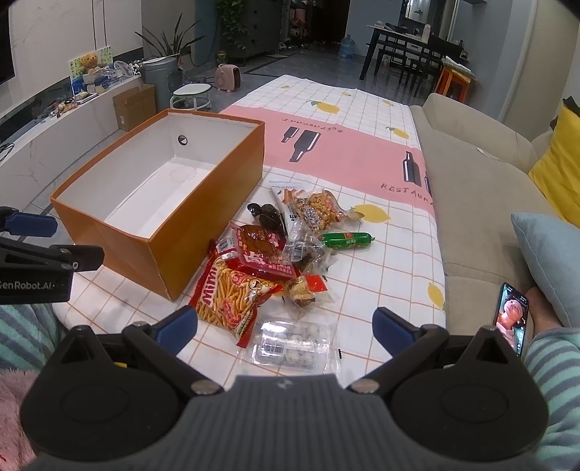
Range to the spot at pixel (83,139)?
Approx. 120.9 centimeters

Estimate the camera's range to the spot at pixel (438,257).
Approx. 40.3 centimeters

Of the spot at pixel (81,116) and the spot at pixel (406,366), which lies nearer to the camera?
The spot at pixel (406,366)

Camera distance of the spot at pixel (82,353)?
Approx. 6.5 centimeters

